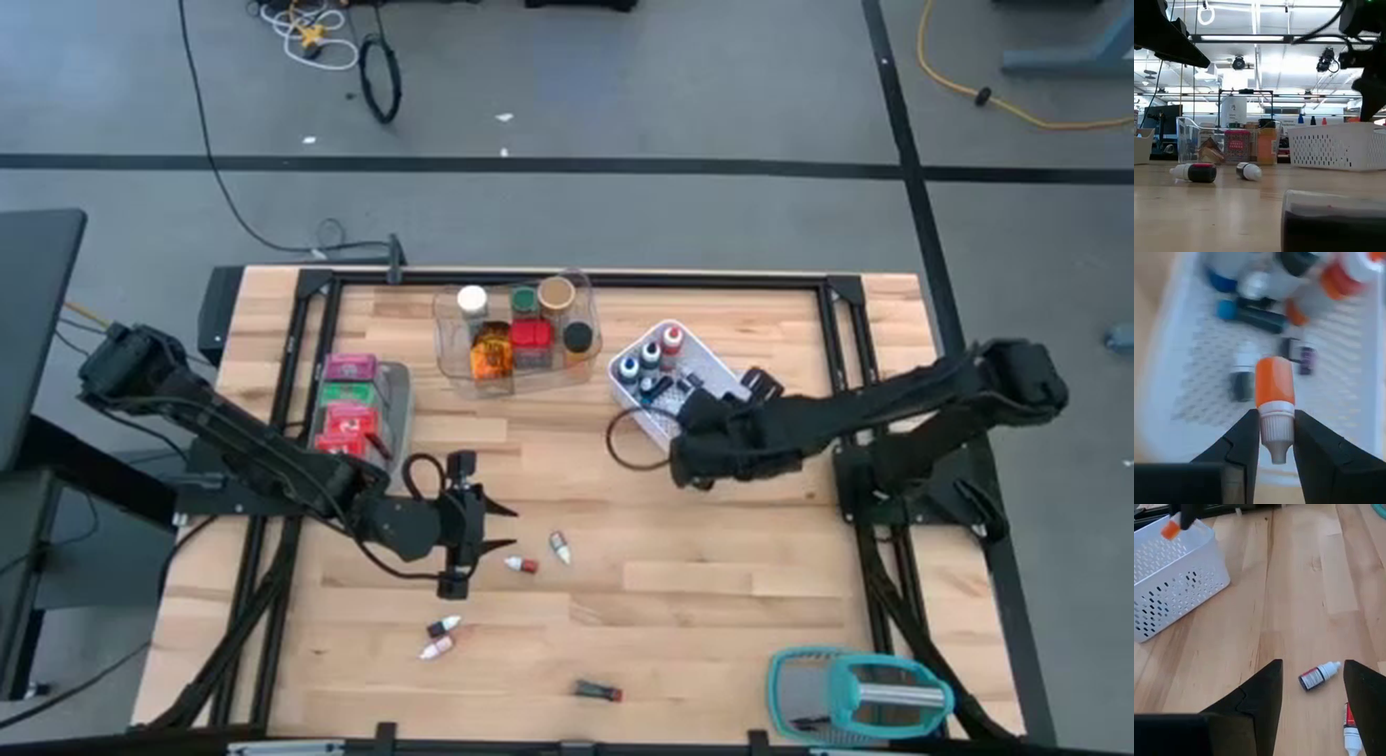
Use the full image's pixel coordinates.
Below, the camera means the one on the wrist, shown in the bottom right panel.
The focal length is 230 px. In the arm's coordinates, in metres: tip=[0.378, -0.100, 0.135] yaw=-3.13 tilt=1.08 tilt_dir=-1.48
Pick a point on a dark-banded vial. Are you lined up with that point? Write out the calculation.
Dark-banded vial: pixel (1318, 675)
Where the gripper would land if lowered vertically: (1327, 748)
Error right in the picture ~ -0.002 m
Error up in the picture ~ 0.066 m
Picture right, in the arm's axes = (cos(yaw), sin(yaw)) = (cos(-3.13), sin(-3.13)) = (-1.000, -0.012)
Picture up, in the arm's axes = (-sin(yaw), cos(yaw)) = (0.012, -1.000)
Move = error right * picture right + error up * picture up = -0.002 * (-1.000, -0.012) + 0.066 * (0.012, -1.000) = (0.003, -0.066) m
Target = tip + move = (0.378, -0.100) + (0.003, -0.066) = (0.381, -0.166) m
Length of the move = sqrt(0.003**2 + (-0.066)**2) = 0.066 m
Lined up (within 0.02 m)? 0.066 >= 0.02, so no
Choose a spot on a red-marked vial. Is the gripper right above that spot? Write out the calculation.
Red-marked vial: pixel (1349, 731)
Where the gripper would land if lowered vertically: (1327, 748)
Error right in the picture ~ 0.022 m
Error up in the picture ~ 0.008 m
Picture right, in the arm's axes = (cos(yaw), sin(yaw)) = (cos(-3.13), sin(-3.13)) = (-1.000, -0.012)
Picture up, in the arm's axes = (-sin(yaw), cos(yaw)) = (0.012, -1.000)
Move = error right * picture right + error up * picture up = 0.022 * (-1.000, -0.012) + 0.008 * (0.012, -1.000) = (-0.022, -0.008) m
Target = tip + move = (0.378, -0.100) + (-0.022, -0.008) = (0.356, -0.108) m
Length of the move = sqrt((-0.022)**2 + (-0.008)**2) = 0.023 m
Lined up (within 0.02 m)? 0.023 >= 0.02, so no
